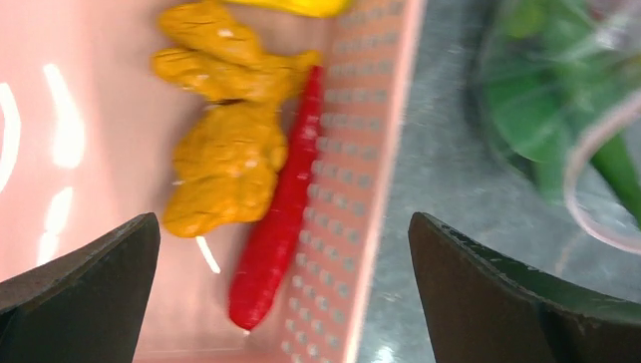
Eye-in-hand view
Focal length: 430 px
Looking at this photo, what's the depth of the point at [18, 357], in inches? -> approx. 2.7 in
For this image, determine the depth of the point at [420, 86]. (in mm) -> approx. 320 mm
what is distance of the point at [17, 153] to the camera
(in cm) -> approx. 21.2 cm
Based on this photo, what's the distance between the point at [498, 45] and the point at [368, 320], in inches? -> approx. 8.7 in
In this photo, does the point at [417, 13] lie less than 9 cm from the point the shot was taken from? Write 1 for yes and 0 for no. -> 0
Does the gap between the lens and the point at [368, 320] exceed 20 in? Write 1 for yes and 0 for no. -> 0
